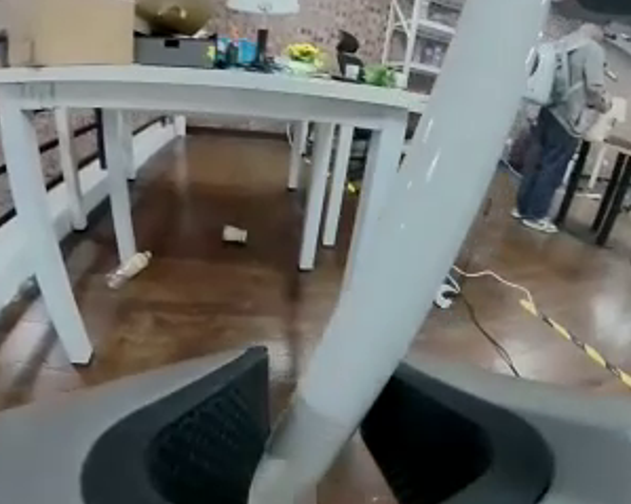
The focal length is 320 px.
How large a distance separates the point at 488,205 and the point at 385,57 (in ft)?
6.643

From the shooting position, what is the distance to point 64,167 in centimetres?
116.1

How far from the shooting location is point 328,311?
46.57 inches

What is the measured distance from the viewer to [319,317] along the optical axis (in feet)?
3.770

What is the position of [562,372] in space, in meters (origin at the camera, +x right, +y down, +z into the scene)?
(0.901, 0.475, 1.010)

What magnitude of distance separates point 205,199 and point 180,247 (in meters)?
0.555

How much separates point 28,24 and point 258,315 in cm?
101.3

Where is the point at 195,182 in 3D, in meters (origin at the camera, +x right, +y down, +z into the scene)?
(-0.824, -0.462, 2.056)

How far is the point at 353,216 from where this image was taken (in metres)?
1.933

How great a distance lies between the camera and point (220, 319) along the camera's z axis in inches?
41.85

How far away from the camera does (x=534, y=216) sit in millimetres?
2153

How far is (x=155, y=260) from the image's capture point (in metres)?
1.271

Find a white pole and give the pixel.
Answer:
(452,131)

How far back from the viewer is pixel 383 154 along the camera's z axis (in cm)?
61.6

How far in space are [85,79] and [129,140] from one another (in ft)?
5.605

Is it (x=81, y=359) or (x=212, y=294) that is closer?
(x=81, y=359)

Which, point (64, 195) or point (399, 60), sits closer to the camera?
point (64, 195)
